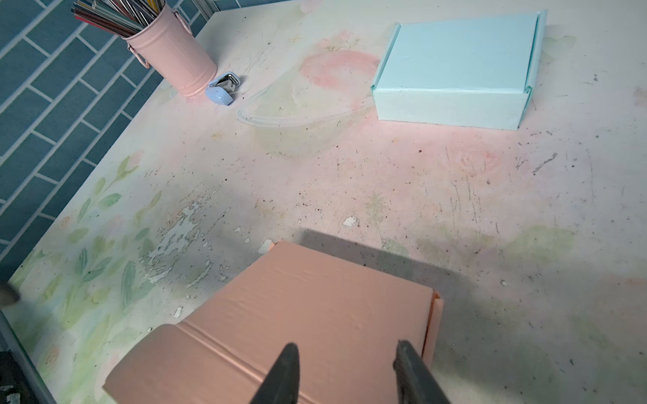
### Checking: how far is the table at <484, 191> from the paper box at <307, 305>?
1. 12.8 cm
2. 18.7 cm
2.

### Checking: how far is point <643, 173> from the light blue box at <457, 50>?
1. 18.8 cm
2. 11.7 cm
1.

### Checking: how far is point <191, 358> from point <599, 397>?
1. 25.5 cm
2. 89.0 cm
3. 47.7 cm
1.

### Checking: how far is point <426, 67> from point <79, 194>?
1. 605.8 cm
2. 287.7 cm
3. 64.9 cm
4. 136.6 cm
3.

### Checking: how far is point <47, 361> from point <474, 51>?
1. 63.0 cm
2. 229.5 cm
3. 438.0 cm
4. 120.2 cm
1.

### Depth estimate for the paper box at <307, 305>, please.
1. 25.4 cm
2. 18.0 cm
2.

